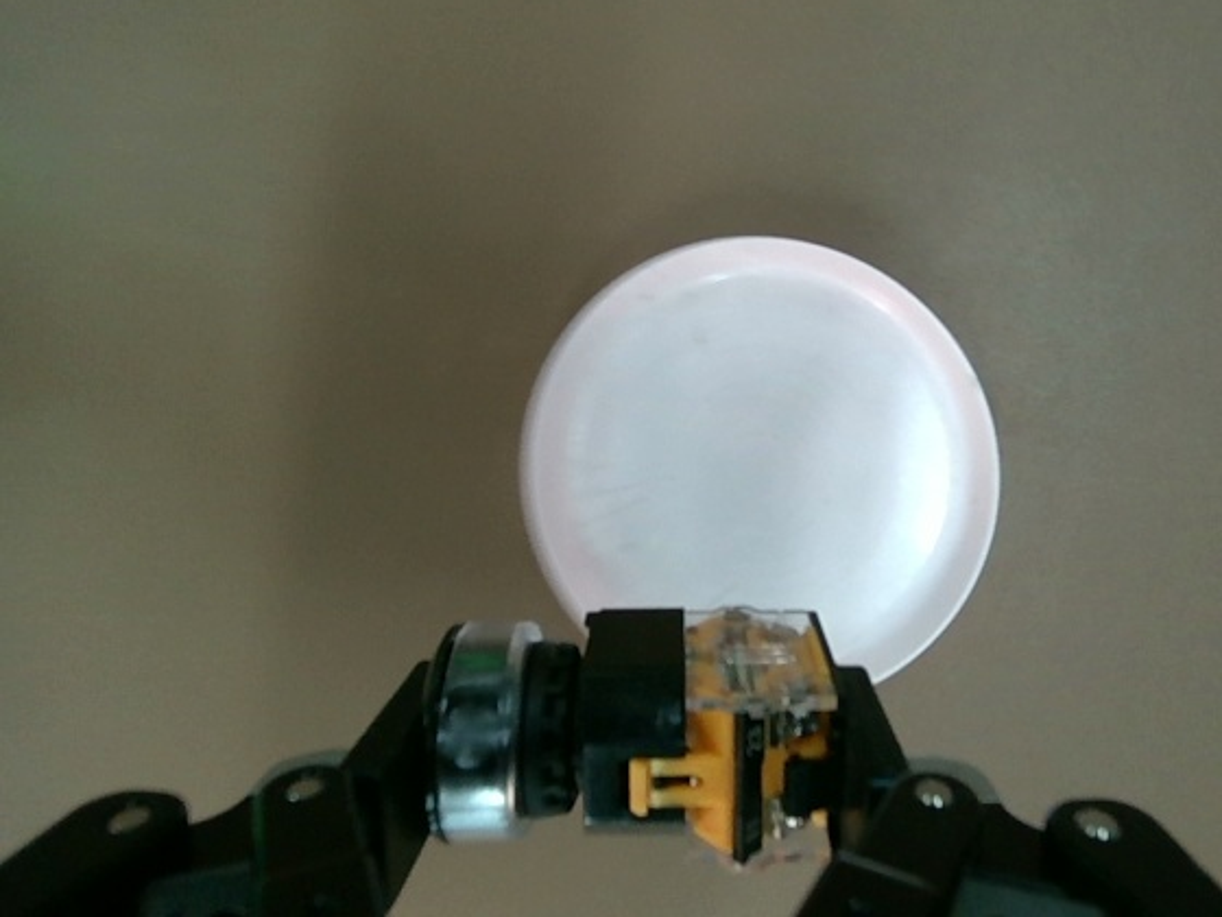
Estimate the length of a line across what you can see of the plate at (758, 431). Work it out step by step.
Real span ≈ 18.4 cm
Edge pixels: (531, 402), (998, 491)
Span in the image = √((998 − 531)² + (491 − 402)²) = 475 px
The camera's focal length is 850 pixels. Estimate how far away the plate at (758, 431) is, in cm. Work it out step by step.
Depth = focal length × real span / span in the image = 850 × 18.4 / 475 = 32.9 cm
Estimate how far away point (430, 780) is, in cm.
13.5
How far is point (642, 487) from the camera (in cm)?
35.3
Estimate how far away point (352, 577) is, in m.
0.385
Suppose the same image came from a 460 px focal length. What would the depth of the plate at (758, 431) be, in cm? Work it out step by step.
Depth = focal length × real span / span in the image = 460 × 18.4 / 475 = 17.8 cm
